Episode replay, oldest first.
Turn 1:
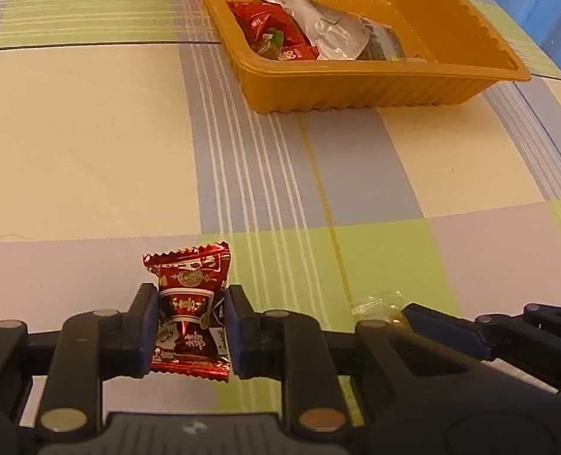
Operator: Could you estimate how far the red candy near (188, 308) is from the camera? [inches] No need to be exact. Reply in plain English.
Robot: From where the picture was taken, the red candy near (188, 308) is about 6 inches away.
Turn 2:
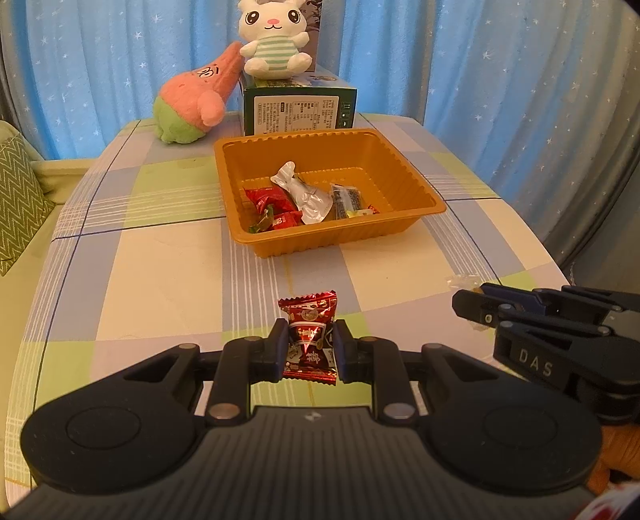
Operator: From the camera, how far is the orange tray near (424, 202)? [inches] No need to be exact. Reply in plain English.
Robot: The orange tray near (424, 202) appears at a camera distance of 15 inches.
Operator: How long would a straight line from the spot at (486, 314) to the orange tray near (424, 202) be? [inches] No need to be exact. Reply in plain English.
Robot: The real-world distance between the spot at (486, 314) and the orange tray near (424, 202) is approximately 10 inches.
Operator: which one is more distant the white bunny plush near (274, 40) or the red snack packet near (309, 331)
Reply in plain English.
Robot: Between the red snack packet near (309, 331) and the white bunny plush near (274, 40), the one that lies farther from the camera is the white bunny plush.
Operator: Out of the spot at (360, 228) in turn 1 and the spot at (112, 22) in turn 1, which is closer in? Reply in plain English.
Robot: Looking at the spot at (360, 228) in turn 1 and the spot at (112, 22) in turn 1, the camera sits closer to the spot at (360, 228) in turn 1.
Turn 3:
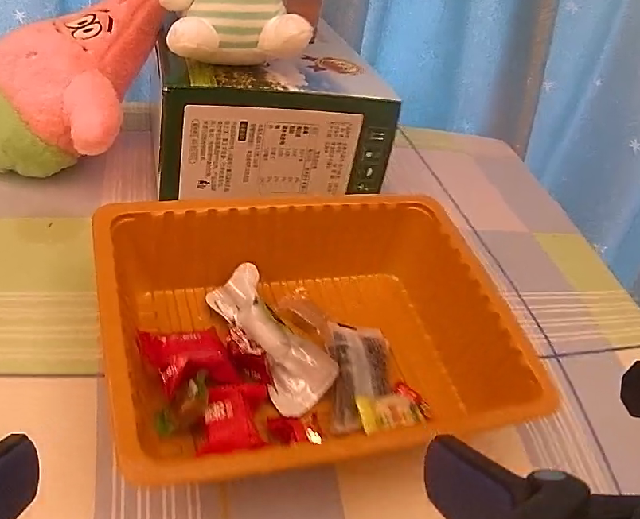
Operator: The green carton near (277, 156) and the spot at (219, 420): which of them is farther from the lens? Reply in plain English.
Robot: Of the green carton near (277, 156) and the spot at (219, 420), the more remote from the camera is the green carton near (277, 156).
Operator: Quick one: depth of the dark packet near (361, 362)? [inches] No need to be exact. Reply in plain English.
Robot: In camera coordinates, the dark packet near (361, 362) has a depth of 16 inches.
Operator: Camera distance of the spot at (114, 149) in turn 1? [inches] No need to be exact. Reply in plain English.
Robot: Looking through the camera, the spot at (114, 149) in turn 1 is about 10 inches away.
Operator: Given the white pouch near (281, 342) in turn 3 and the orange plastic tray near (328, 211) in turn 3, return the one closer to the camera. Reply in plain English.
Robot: Of the white pouch near (281, 342) in turn 3 and the orange plastic tray near (328, 211) in turn 3, the lower depth value goes to the white pouch.
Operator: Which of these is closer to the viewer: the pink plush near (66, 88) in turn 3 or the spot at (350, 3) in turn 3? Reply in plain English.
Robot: Depth-wise, of the pink plush near (66, 88) in turn 3 and the spot at (350, 3) in turn 3, the nearer is the pink plush near (66, 88) in turn 3.
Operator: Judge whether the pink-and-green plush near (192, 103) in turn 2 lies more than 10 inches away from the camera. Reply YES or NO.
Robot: YES
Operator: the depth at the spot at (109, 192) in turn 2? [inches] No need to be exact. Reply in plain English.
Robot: Looking through the camera, the spot at (109, 192) in turn 2 is about 16 inches away.
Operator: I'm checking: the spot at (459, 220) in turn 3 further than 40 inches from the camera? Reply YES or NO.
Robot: NO
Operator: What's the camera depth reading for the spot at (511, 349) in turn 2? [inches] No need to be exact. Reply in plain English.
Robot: The photo places the spot at (511, 349) in turn 2 at a depth of 4 inches.
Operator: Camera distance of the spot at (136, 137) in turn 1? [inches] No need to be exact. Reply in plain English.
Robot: The spot at (136, 137) in turn 1 has a depth from the camera of 10 inches.
